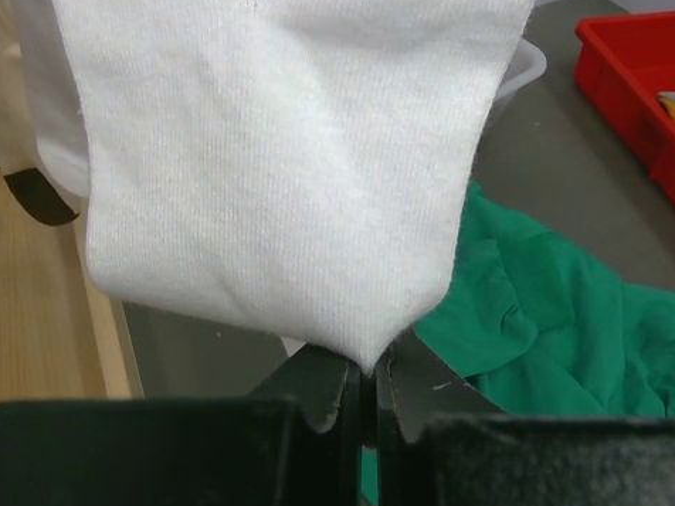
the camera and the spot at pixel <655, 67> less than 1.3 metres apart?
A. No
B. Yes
B. Yes

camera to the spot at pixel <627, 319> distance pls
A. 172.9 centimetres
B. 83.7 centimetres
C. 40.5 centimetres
C. 40.5 centimetres

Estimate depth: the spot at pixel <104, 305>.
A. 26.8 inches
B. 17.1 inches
B. 17.1 inches

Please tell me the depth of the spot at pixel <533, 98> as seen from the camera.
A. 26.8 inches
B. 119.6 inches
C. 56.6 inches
A. 26.8 inches

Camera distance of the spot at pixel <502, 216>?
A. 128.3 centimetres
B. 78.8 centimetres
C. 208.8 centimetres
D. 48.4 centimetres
D. 48.4 centimetres

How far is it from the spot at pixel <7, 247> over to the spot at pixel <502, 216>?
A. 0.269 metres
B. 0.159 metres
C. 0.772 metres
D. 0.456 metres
D. 0.456 metres

